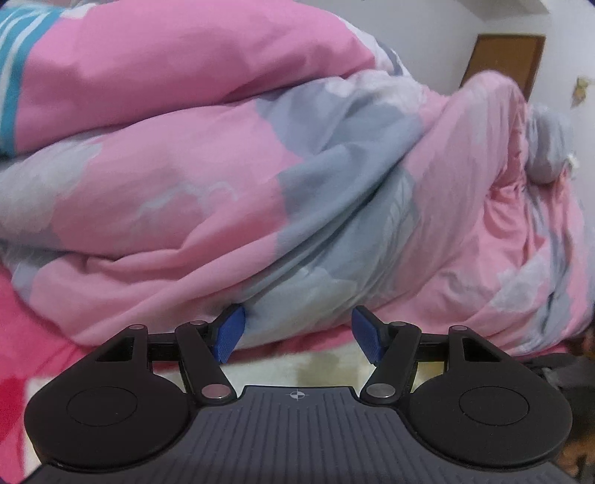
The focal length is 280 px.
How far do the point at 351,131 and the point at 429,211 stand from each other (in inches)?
3.39

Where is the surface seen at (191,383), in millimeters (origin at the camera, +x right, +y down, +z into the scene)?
(-29, 37, 65)

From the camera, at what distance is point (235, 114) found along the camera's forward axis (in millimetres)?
181

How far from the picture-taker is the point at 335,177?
0.534 ft

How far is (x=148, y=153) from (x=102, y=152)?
0.033 m

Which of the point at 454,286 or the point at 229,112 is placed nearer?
the point at 229,112

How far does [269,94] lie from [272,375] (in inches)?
8.88

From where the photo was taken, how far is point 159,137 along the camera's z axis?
0.489 ft

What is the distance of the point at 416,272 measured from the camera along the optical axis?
23.9 centimetres

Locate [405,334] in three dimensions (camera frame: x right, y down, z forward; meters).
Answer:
(0.039, 0.033, 0.094)

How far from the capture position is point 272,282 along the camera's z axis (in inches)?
6.03

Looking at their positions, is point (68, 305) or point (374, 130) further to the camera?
point (374, 130)

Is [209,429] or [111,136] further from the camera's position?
[111,136]

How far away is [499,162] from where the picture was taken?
0.921ft

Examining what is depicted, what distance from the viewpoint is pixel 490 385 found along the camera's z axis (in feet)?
0.180

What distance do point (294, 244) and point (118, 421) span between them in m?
0.119

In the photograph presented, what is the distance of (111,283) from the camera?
137 mm

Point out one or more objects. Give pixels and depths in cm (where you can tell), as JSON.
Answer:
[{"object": "pink bed sheet", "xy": [36, 336]}, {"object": "garment", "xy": [304, 292], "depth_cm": 16.2}, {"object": "brown door", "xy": [501, 60], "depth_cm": 149.8}]
